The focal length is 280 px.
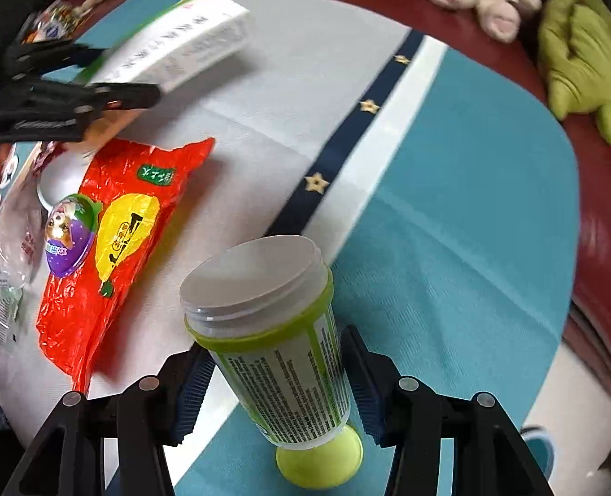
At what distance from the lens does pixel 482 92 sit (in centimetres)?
20.3

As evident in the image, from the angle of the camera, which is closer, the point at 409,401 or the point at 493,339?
the point at 409,401

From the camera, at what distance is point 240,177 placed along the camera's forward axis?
7.13 inches

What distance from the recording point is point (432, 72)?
0.208 meters

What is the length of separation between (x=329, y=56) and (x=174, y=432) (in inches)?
11.10

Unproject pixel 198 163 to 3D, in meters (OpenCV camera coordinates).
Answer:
(-0.070, -0.058, 0.169)

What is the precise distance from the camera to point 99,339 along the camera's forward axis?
143 mm

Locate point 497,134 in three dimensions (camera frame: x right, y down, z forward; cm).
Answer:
(17.7, -10.5, 19.0)

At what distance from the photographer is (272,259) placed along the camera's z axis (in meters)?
0.094

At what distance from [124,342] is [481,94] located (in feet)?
1.239

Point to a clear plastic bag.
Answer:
(11, 261)

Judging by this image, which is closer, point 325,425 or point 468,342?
point 325,425

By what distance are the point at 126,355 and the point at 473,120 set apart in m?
0.336

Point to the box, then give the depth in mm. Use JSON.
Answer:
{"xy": [181, 41], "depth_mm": 131}

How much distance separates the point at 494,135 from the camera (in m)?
0.190

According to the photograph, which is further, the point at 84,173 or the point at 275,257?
the point at 84,173

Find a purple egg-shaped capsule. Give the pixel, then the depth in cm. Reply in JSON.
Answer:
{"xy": [69, 234], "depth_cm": 15.4}

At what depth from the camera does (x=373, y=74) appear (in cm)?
20.5

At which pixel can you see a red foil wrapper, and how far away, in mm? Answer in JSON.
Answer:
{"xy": [119, 243], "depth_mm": 157}

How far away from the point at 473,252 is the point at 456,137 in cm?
9.6

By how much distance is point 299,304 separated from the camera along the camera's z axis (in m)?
0.077

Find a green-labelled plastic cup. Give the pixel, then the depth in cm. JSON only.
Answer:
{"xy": [280, 333], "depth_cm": 7.5}
